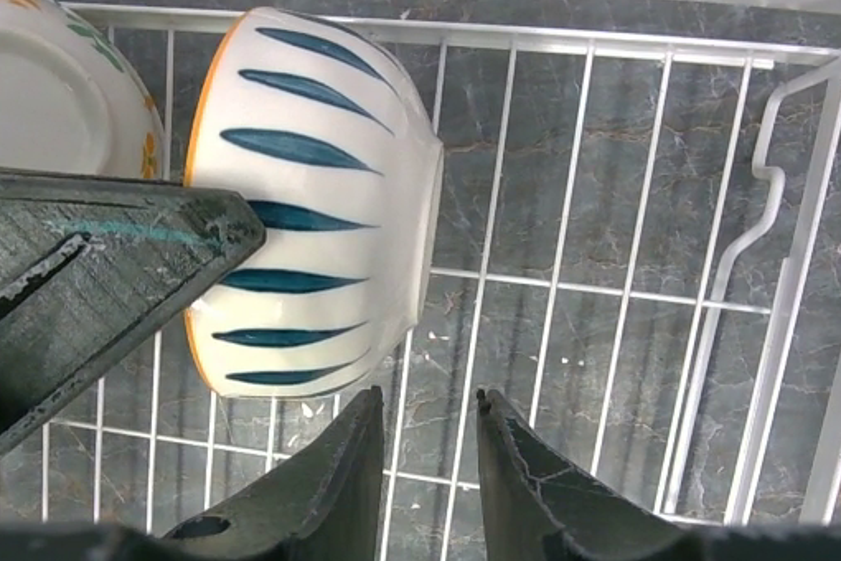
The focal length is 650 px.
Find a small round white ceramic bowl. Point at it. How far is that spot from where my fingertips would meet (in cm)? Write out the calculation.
Where the fingertips would meet: pixel (429, 411), depth: about 14.9 cm
Small round white ceramic bowl: pixel (310, 126), depth: about 14.6 cm
Forward = object depth - fingertip depth = 14.6 - 14.9 = -0.3 cm
Right of the fingertips: about -2.7 cm
Down from the fingertips: about -6.5 cm
Straight-line distance = sqrt(forward^2 + right^2 + down^2) = sqrt((-0.3)^2 + (-2.7)^2 + (-6.5)^2) = 7.0 cm
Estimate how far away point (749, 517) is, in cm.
28.9
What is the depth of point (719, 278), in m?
0.273
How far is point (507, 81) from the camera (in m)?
0.271
